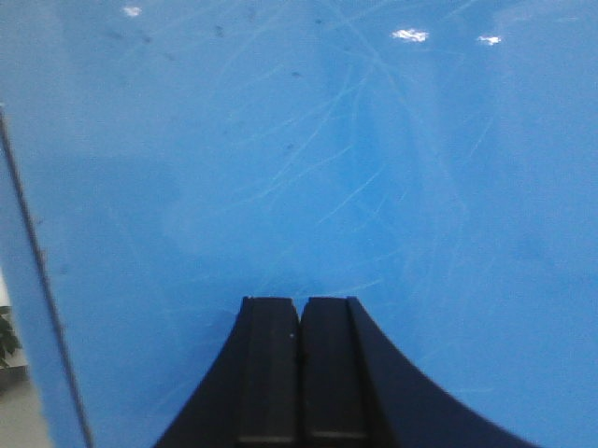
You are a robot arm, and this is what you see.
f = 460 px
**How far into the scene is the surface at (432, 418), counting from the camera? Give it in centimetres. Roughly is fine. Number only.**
7

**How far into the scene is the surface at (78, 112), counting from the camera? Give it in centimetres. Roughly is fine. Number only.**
14

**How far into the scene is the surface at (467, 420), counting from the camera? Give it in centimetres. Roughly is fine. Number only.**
7

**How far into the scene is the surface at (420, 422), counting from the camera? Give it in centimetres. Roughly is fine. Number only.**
6

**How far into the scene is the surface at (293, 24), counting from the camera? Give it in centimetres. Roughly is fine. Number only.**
15

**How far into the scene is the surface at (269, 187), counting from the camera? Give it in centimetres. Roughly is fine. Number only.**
15

